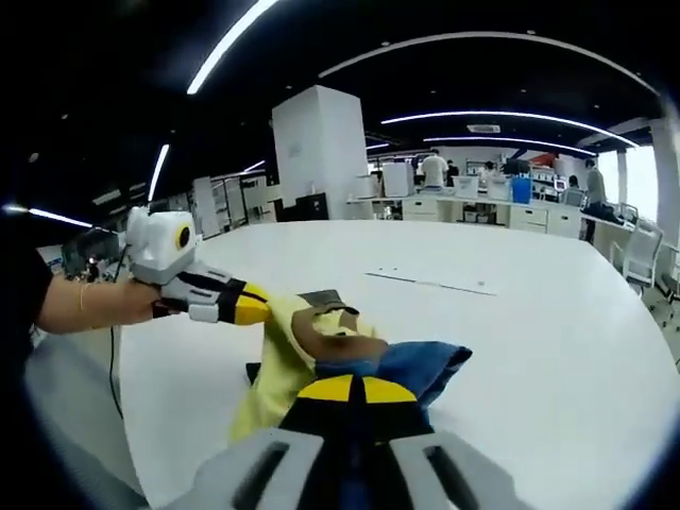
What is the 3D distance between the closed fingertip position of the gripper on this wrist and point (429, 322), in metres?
0.22

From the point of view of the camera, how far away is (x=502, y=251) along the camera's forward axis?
549 millimetres

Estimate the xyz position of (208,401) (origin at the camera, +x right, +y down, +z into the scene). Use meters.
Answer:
(-0.178, 0.159, 0.201)

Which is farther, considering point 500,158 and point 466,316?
point 500,158

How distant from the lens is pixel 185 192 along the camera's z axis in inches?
188.92

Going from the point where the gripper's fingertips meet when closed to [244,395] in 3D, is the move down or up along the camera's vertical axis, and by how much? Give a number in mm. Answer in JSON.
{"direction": "down", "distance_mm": 91}

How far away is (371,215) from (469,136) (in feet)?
14.92

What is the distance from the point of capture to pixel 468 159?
17.089 ft

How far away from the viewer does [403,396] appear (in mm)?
83

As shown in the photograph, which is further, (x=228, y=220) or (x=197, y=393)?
(x=228, y=220)

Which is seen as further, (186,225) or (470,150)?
(470,150)

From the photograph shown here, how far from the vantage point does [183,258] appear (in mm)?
194

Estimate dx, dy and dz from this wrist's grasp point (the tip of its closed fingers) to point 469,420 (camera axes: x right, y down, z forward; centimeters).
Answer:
(10.0, 8.6, 3.1)

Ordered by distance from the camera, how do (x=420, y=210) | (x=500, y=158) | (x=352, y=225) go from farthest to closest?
(x=500, y=158)
(x=420, y=210)
(x=352, y=225)

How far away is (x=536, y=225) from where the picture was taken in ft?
5.09

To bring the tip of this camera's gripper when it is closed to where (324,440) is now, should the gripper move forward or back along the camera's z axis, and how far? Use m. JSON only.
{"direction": "back", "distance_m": 0.072}

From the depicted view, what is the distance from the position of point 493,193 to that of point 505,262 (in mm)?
1882

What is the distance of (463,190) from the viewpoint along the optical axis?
1949 mm

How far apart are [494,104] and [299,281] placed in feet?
16.98

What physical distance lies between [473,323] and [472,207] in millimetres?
4667

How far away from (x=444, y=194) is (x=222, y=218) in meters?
6.05

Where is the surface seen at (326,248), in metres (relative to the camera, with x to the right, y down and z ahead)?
(-0.088, -0.084, 0.758)

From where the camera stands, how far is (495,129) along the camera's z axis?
4.10 meters

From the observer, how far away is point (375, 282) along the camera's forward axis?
0.47 meters

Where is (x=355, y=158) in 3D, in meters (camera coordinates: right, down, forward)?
(0.042, -1.690, 3.017)

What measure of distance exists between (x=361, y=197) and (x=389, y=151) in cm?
422.8

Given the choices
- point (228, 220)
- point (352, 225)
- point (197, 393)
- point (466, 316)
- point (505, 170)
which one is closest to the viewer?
point (197, 393)
